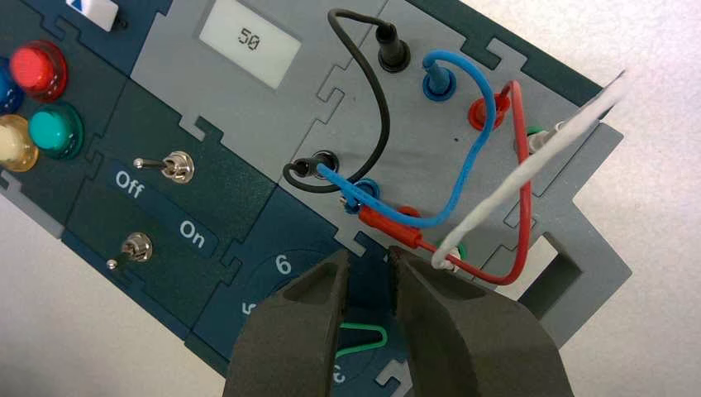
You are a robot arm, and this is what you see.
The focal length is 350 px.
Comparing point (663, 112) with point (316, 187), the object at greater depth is point (663, 112).
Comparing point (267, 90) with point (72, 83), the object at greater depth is point (72, 83).
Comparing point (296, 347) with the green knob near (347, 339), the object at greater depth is the green knob near (347, 339).
